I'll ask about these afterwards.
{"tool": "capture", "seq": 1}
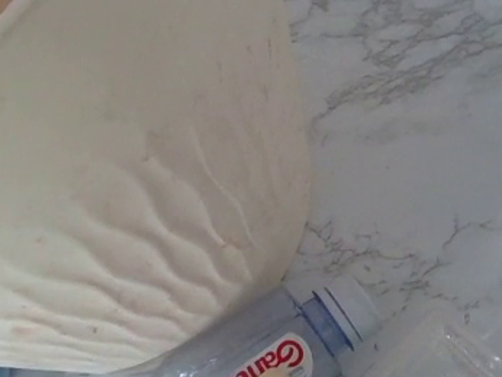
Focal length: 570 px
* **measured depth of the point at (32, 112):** 101 millimetres
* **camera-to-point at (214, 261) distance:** 215 millimetres
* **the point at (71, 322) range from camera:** 179 millimetres
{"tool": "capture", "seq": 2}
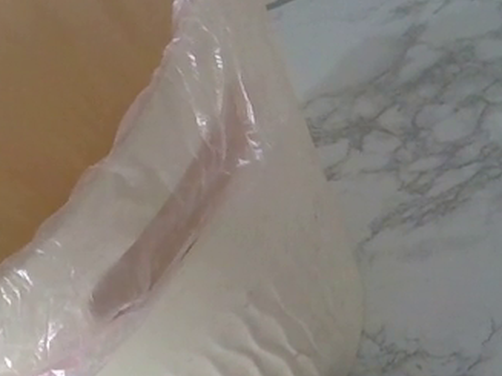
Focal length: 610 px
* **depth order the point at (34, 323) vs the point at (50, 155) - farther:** the point at (50, 155)
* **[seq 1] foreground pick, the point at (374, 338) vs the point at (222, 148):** the point at (222, 148)
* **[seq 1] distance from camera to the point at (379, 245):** 308 millimetres
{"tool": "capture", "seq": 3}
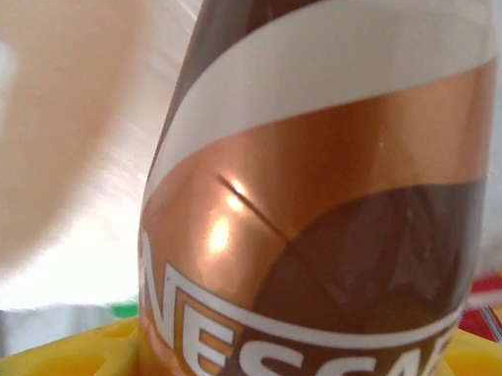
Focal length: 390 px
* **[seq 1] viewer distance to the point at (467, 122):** 324 millimetres
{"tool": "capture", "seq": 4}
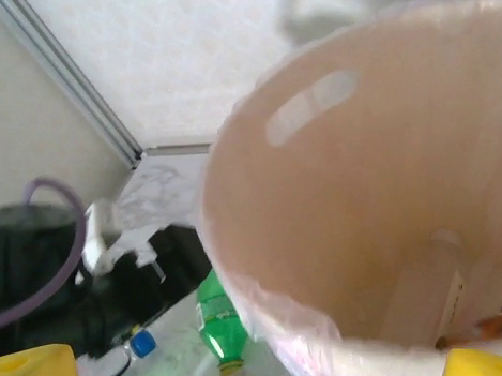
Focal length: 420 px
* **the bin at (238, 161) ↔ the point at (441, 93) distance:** 178 millimetres
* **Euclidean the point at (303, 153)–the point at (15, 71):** 610 millimetres
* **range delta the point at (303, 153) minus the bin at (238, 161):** 52 millimetres
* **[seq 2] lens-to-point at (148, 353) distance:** 208 millimetres
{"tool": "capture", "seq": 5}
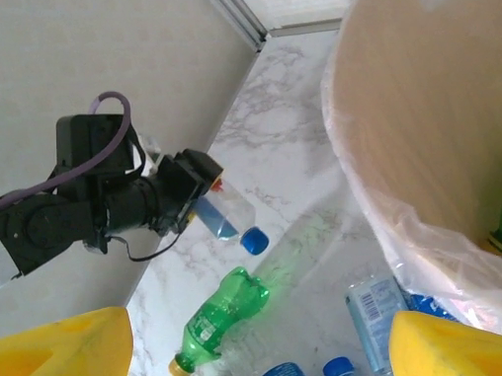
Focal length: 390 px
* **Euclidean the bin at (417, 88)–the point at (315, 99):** 394 millimetres
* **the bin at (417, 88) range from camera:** 245 millimetres
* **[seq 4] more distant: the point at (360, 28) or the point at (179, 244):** the point at (179, 244)
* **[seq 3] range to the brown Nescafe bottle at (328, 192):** 55 millimetres
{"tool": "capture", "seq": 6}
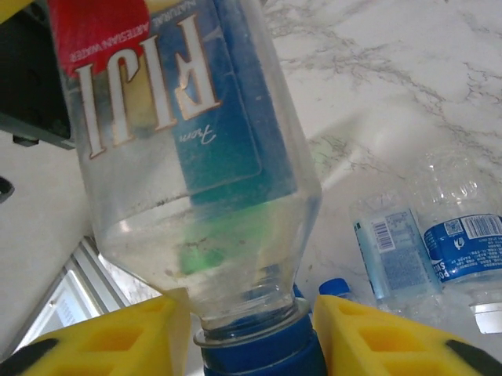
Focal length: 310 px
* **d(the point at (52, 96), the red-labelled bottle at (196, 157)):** 91 millimetres
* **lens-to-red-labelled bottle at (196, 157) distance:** 64 millimetres
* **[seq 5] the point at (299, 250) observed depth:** 517 millimetres
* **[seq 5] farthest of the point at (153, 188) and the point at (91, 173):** the point at (153, 188)
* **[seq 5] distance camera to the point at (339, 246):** 486 millimetres
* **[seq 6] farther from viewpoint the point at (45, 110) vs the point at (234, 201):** the point at (45, 110)
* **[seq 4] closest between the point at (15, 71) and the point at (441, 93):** the point at (441, 93)
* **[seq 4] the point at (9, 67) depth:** 724 millimetres
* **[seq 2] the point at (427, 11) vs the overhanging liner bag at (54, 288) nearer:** the overhanging liner bag at (54, 288)
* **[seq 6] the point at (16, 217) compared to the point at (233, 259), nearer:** the point at (233, 259)
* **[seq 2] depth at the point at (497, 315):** 392 millimetres
